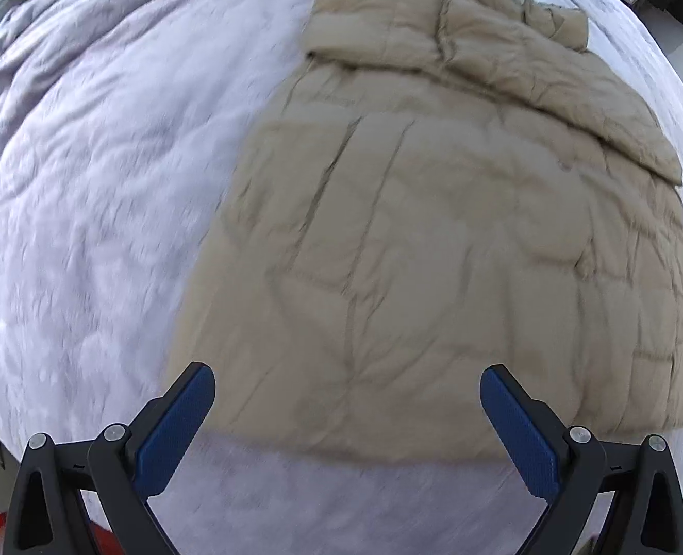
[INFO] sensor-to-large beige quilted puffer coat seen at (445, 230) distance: 7.7 inches
